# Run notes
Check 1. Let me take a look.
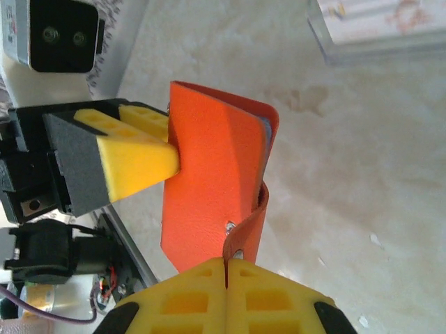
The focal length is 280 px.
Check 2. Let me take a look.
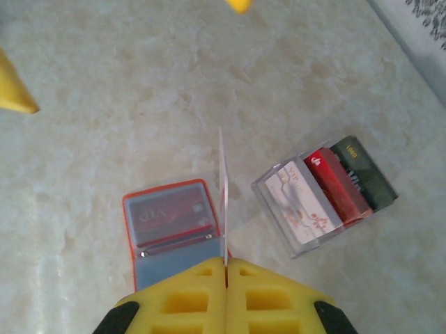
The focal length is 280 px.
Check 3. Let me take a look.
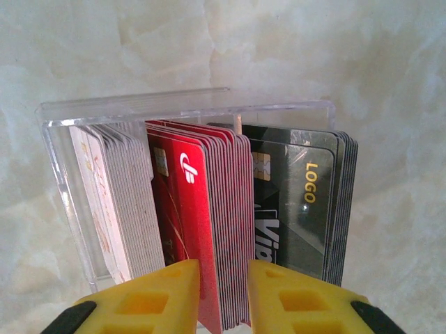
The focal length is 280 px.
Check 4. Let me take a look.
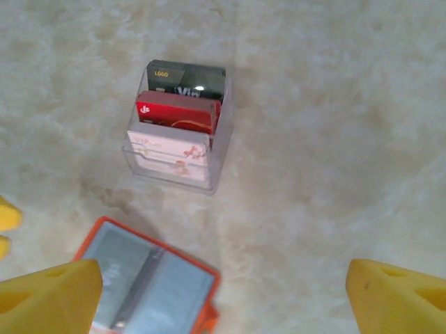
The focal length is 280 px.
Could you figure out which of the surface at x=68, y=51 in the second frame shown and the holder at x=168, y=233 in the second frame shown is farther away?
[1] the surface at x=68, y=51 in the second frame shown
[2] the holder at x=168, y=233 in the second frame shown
1

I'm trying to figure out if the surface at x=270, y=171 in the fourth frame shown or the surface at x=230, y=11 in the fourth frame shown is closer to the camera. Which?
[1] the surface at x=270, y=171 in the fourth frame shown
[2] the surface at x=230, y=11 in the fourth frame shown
1

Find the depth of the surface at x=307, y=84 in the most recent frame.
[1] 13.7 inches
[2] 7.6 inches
1

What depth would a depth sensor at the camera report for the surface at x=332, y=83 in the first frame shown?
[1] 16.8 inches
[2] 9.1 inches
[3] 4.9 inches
2

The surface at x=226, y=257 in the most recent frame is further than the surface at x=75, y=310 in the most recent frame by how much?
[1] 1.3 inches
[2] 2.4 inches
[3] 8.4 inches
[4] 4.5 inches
3

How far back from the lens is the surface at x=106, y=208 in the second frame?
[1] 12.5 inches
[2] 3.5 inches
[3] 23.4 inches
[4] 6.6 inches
1

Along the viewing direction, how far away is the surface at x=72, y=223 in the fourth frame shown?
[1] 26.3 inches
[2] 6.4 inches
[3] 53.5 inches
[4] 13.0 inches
4

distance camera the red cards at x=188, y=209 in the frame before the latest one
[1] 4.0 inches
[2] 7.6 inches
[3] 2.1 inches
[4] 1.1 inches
1

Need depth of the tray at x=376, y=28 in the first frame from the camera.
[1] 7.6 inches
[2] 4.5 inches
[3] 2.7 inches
1

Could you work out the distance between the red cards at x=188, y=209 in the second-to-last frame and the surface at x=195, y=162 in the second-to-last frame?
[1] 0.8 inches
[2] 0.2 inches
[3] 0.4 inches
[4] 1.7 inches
1

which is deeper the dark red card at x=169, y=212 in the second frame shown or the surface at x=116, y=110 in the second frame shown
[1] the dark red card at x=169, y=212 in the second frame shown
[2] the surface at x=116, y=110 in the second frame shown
2

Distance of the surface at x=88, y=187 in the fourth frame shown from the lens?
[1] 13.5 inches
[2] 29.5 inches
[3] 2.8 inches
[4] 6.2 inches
1

